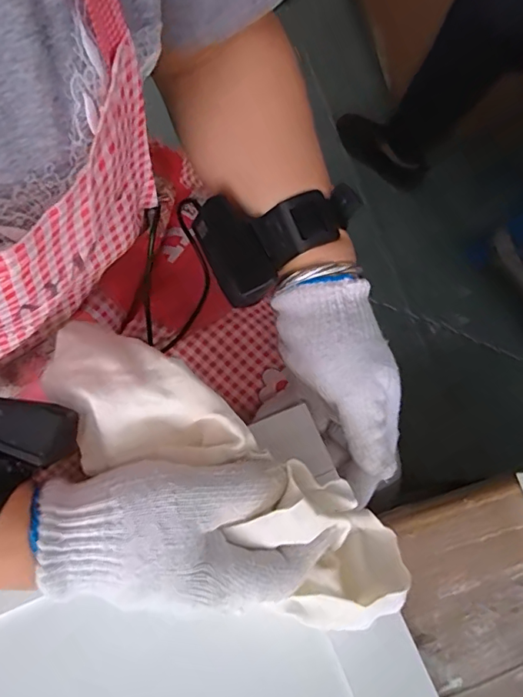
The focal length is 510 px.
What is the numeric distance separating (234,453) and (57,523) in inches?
3.63

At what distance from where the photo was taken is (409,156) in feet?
4.427

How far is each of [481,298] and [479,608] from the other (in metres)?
1.068

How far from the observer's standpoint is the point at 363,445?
31.6 cm

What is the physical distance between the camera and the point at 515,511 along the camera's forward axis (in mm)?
355

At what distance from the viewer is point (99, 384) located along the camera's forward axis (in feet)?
0.908

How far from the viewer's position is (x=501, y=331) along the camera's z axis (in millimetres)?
1259

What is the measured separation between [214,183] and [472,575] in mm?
316

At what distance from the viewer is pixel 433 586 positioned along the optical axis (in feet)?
1.129

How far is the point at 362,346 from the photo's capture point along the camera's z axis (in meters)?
0.312

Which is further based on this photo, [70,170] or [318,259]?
[318,259]

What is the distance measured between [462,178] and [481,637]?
1186 mm

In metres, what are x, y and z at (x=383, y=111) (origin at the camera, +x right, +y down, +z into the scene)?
(0.328, -0.636, 1.379)

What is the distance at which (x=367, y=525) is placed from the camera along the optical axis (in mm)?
297

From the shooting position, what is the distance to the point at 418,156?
4.373 ft

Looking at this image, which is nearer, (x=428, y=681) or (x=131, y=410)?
(x=131, y=410)

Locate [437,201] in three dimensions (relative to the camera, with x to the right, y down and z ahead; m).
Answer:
(0.457, -0.383, 1.333)

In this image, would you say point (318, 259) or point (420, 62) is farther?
point (420, 62)

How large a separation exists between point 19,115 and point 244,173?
15.1 centimetres

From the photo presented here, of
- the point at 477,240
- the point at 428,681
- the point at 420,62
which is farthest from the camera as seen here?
the point at 477,240

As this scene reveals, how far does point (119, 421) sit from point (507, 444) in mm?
1096

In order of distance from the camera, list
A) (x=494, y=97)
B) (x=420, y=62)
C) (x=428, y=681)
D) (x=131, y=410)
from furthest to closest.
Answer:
(x=420, y=62) > (x=494, y=97) > (x=428, y=681) > (x=131, y=410)

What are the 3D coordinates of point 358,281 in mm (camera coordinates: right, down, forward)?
(61, -42, 324)
